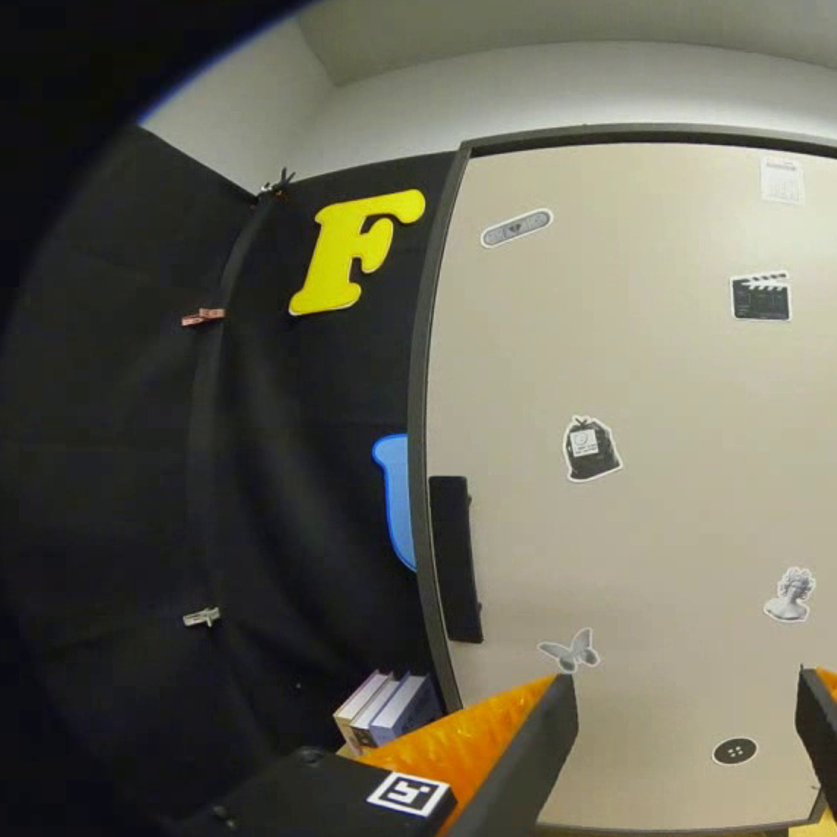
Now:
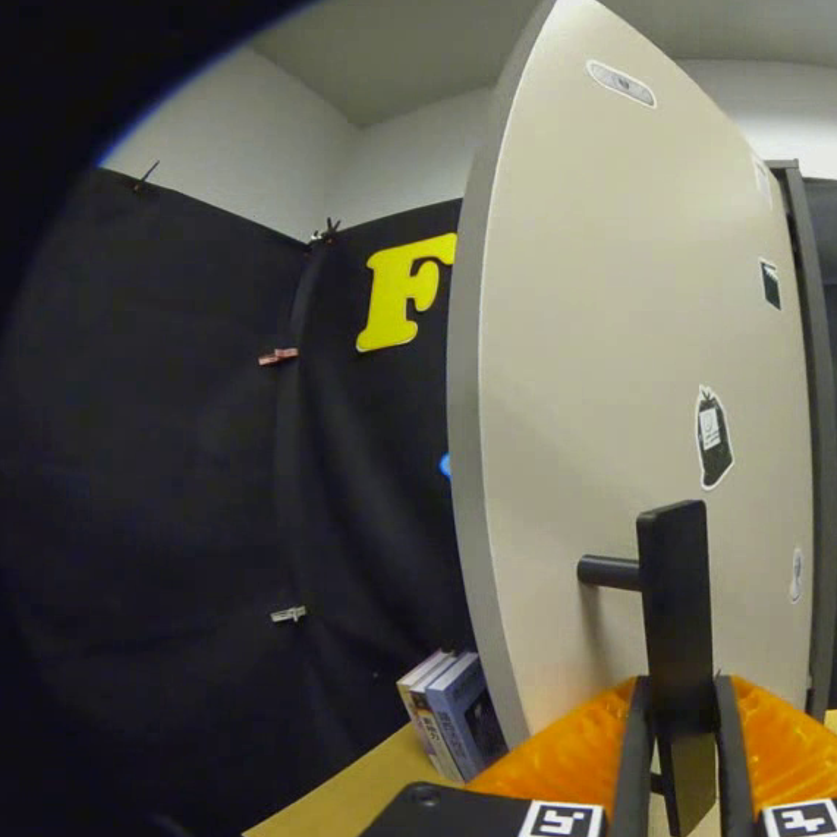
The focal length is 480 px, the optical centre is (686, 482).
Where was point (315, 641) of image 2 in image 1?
[231, 648]
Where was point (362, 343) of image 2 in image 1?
[296, 306]
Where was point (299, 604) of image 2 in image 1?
[213, 606]
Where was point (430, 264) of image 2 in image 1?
[385, 222]
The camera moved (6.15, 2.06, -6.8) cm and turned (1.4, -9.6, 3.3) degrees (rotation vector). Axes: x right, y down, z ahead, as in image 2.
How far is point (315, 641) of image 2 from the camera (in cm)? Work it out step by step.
In image 1: (231, 648)
Lens distortion: too large to triangulate
Depth ≈ 76.9 cm
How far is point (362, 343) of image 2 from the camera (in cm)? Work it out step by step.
In image 1: (296, 306)
Lens distortion: too large to triangulate
Depth ≈ 84.7 cm
